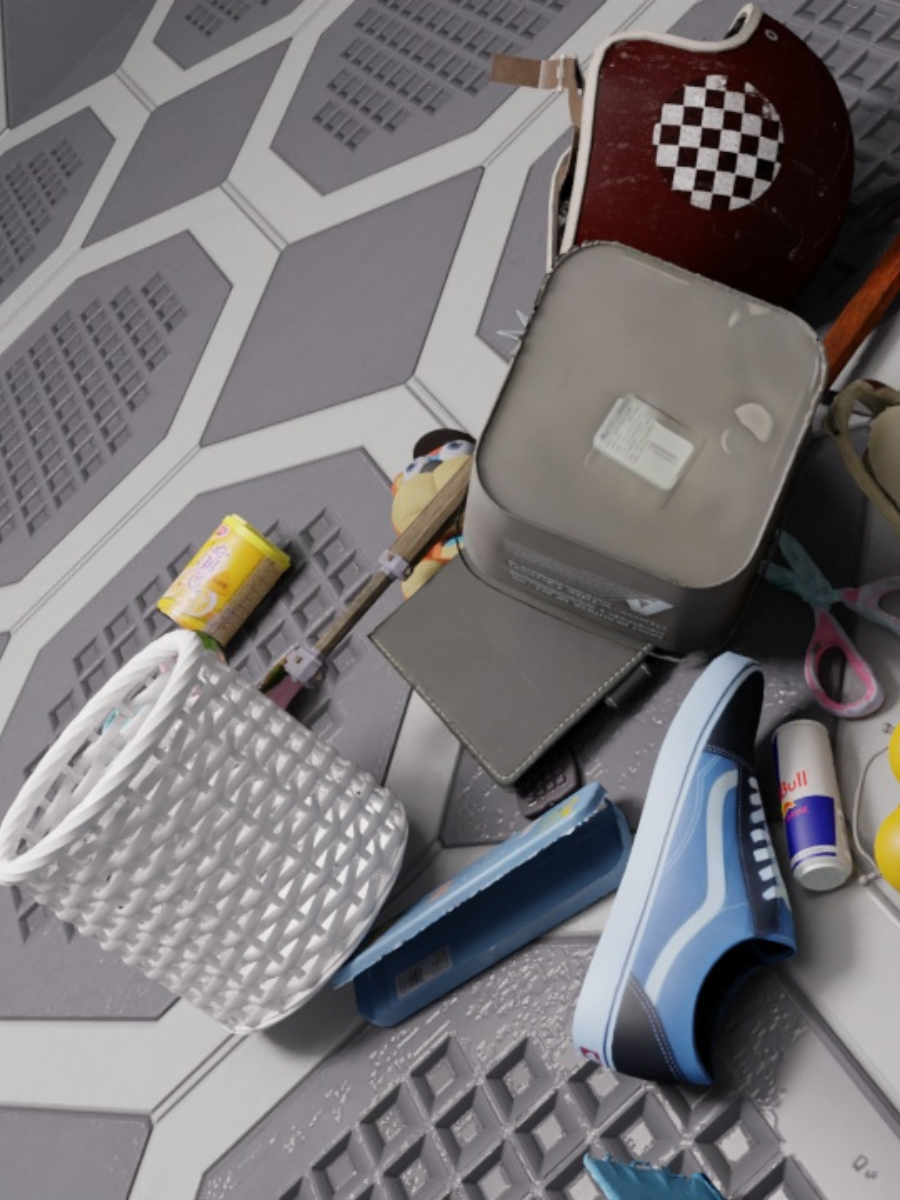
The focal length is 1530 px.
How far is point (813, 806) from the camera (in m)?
0.825
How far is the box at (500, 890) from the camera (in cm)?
93.3
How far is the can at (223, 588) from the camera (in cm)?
129.3
